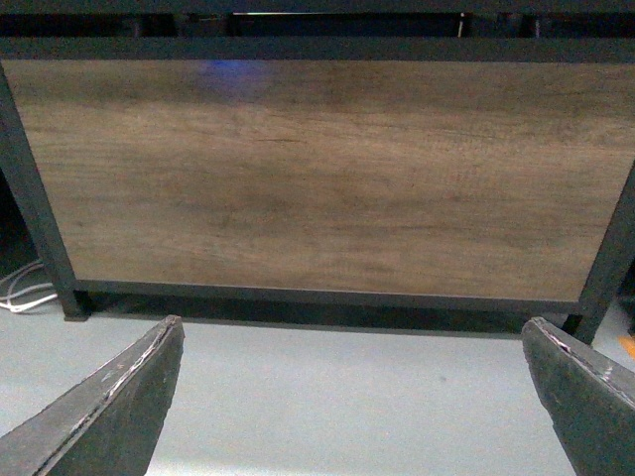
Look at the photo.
<question>How much distance separates the camera from the wood panel at (317, 179)? A rough figure will do. Don't use digits. Write absent for anything that's not in the picture.</question>
<answer>sixty-two centimetres</answer>
<question>Tell me how far into the scene the spot at (42, 94) sits, measured from the camera. A rough figure will do. Don't use digits.</question>
<answer>fifty-eight centimetres</answer>
<question>For this image, determine the depth of the spot at (116, 119). A rough figure will do. Don't use digits.</question>
<answer>fifty-nine centimetres</answer>
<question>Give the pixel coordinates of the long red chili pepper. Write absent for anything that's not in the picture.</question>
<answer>absent</answer>
